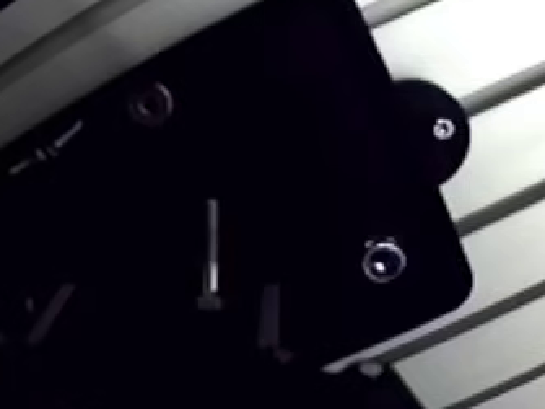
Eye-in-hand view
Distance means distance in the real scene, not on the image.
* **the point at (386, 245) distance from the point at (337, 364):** 7.3 cm
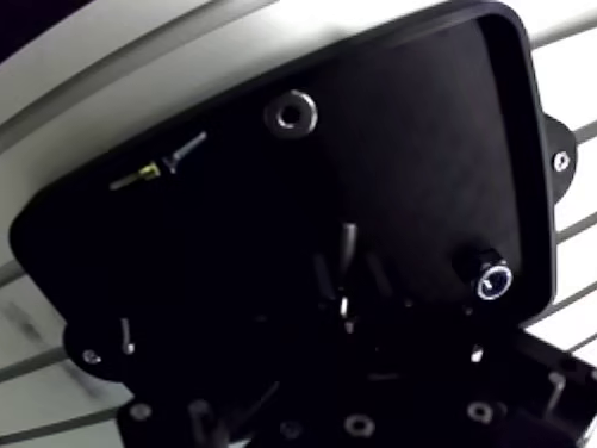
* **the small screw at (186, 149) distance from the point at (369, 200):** 6.9 cm
